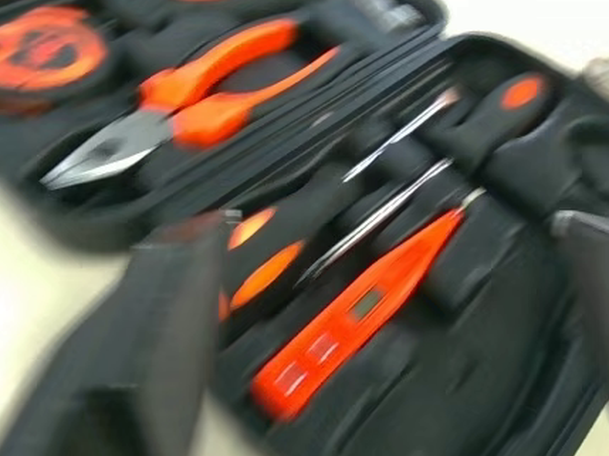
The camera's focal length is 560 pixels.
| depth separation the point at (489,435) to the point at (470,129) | 7.5 cm. |
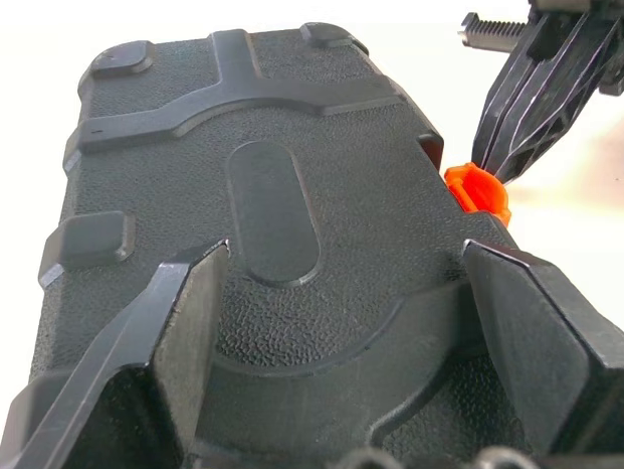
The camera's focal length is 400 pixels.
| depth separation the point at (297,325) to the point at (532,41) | 5.1 cm. |
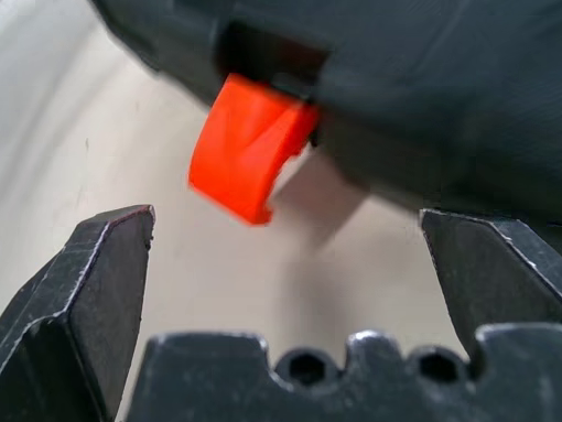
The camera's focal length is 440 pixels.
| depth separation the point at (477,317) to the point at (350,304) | 5.5 cm. |
